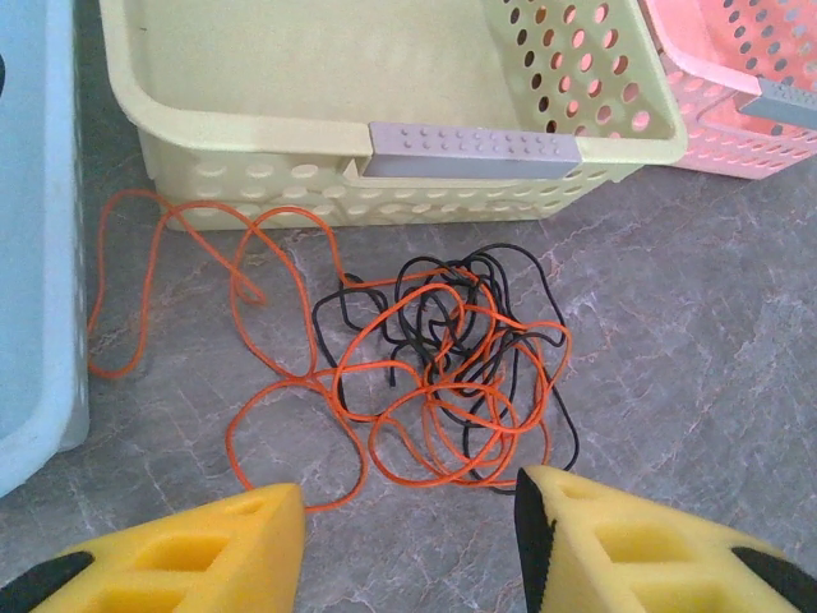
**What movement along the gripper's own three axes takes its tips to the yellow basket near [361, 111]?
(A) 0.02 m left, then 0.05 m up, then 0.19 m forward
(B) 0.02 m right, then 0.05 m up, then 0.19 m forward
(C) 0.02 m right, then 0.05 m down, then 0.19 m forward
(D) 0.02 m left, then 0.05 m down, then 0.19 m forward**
(A) 0.02 m left, then 0.05 m up, then 0.19 m forward

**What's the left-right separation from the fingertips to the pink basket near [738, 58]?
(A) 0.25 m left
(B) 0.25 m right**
(B) 0.25 m right

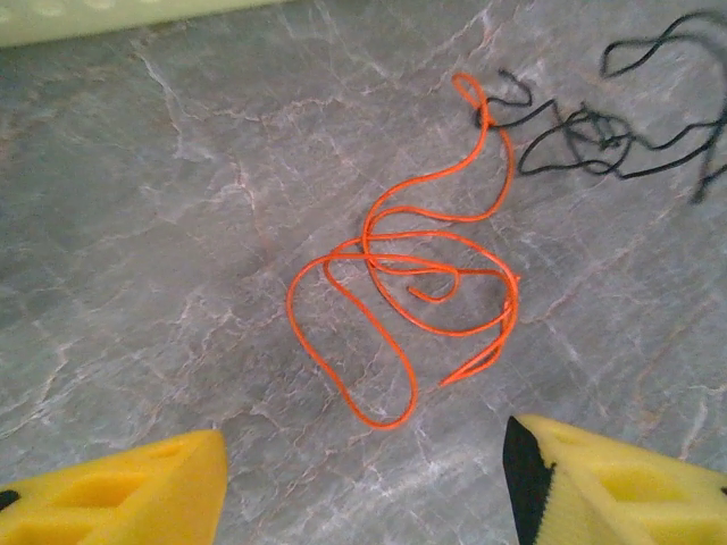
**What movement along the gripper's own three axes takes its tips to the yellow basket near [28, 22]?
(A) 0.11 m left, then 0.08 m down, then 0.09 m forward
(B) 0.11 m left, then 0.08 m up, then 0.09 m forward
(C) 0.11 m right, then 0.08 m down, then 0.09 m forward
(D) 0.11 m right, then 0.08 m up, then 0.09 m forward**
(B) 0.11 m left, then 0.08 m up, then 0.09 m forward

